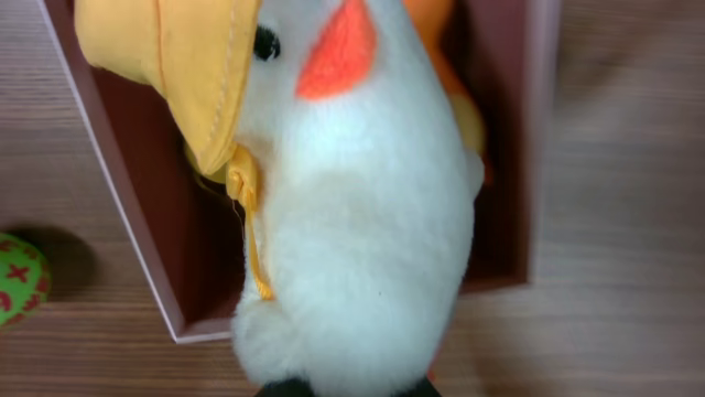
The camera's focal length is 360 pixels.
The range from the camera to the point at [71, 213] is 248 mm.
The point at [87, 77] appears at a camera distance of 140 mm.
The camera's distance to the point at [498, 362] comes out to 319 mm.
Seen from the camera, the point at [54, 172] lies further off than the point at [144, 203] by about 71 mm.
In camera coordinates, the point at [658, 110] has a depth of 249 mm.
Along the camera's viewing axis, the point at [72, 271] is 262 mm out.
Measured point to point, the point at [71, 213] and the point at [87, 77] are 154 mm apart.
